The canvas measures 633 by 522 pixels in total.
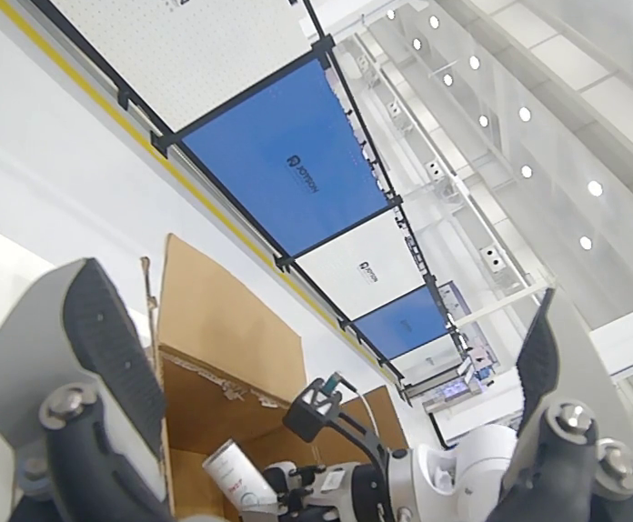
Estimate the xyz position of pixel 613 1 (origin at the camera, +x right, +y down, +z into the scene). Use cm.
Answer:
(331.7, -292.1, 465.7)

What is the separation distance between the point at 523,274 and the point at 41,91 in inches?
266.76

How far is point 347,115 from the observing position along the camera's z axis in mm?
2765

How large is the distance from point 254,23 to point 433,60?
6.459 meters

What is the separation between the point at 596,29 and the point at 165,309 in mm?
6460

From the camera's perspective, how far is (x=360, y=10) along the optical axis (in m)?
6.639

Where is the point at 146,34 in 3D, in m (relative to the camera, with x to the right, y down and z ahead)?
(-0.839, -1.123, 2.151)

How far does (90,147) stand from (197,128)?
78.2cm

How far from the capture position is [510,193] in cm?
715.2

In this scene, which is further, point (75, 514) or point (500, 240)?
point (500, 240)

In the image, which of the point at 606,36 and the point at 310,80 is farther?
the point at 606,36

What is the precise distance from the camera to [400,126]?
24.251ft

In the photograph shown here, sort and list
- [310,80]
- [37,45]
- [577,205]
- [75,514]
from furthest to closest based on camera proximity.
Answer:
1. [577,205]
2. [310,80]
3. [37,45]
4. [75,514]

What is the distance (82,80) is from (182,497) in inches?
87.29

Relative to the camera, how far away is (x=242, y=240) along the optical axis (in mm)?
3140

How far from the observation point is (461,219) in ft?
23.570

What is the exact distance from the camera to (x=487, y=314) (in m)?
6.606

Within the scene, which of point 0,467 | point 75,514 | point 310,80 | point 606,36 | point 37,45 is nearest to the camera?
point 75,514

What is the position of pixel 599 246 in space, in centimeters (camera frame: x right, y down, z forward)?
(411.6, -20.7, 615.3)

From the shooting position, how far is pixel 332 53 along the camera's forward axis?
7.967 ft

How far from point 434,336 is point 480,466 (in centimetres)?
496.4

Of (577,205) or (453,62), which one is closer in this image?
(577,205)

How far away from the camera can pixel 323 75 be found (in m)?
2.523
